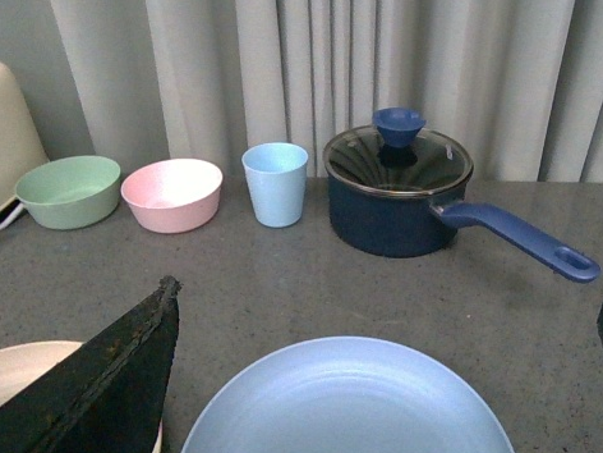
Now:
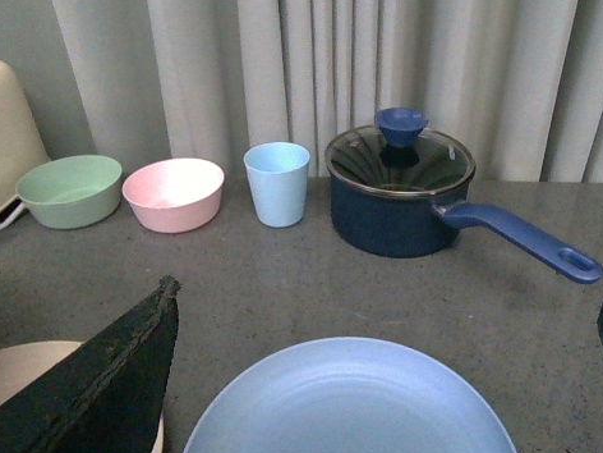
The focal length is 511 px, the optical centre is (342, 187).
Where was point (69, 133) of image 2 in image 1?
[68, 134]
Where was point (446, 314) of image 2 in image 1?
[444, 313]
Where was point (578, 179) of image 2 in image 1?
[576, 179]
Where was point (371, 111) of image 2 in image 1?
[369, 112]
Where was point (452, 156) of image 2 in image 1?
[450, 156]
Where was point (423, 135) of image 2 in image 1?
[421, 134]
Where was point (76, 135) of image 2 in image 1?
[74, 135]
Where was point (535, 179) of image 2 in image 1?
[533, 179]
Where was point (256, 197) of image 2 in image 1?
[254, 198]
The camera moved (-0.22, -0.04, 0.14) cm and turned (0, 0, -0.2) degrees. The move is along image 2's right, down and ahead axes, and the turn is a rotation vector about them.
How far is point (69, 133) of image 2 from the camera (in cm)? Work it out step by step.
Same point in image 1: (68, 134)
Lens distortion: small
Corrected for the turn = (68, 134) rotated by (0, 0, 0.2) degrees = (68, 133)
Shift in x = 68 - 69 = -1 px, too small to triangulate
Estimated depth ≈ 70.8 cm
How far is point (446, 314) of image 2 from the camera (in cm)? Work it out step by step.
Same point in image 1: (444, 313)
Lens distortion: small
Corrected for the turn = (444, 313) rotated by (0, 0, 0.2) degrees = (444, 313)
Shift in x = 444 - 446 = -2 px, too small to triangulate
Estimated depth ≈ 48.6 cm
